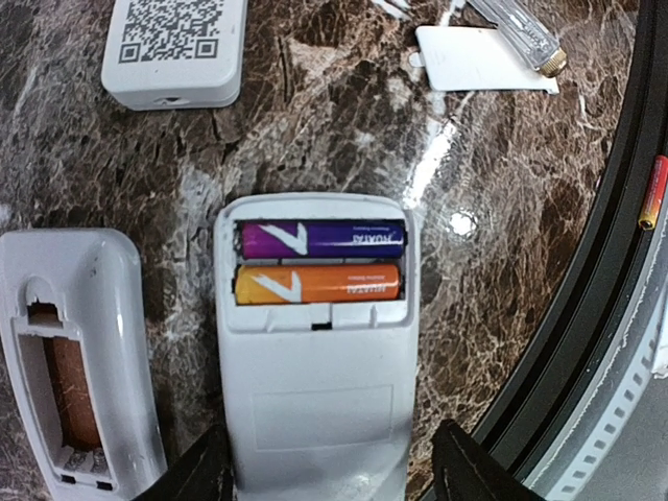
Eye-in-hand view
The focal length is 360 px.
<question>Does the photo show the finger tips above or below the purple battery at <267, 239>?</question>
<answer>below</answer>
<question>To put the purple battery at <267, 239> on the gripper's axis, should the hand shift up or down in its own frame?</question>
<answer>up</answer>
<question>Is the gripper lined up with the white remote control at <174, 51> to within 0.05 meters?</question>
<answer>no</answer>
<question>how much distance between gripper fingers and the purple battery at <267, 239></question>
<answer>about 0.060 meters</answer>
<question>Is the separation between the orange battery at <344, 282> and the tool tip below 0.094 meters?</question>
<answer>yes</answer>
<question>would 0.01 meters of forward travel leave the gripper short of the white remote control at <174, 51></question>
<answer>yes</answer>
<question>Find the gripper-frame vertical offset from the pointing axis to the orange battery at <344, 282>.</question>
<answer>up by 0.043 meters</answer>
